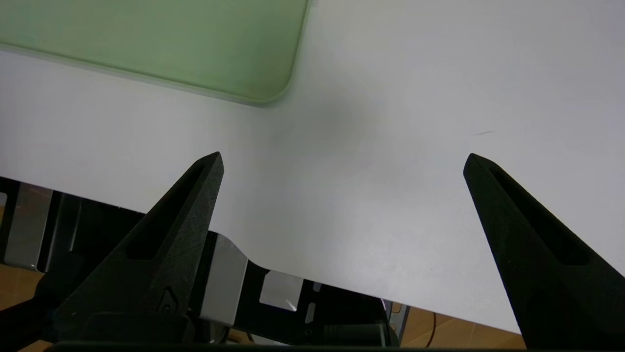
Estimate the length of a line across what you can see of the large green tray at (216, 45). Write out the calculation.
Physical size ~ 29.3 cm
Opposite edges: (35, 51), (297, 51)
Size in pixels = 297 - 35 = 262 px
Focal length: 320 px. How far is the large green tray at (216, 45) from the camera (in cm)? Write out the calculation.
Depth = focal length * physical size / size in pixels = 320 * 29.3 / 262 = 35.8 cm
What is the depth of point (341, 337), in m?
0.300
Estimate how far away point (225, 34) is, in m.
0.332
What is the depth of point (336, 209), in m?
0.330
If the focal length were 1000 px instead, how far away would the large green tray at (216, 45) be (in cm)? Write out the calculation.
Depth = focal length * physical size / size in pixels = 1000 * 29.3 / 262 = 111.8 cm
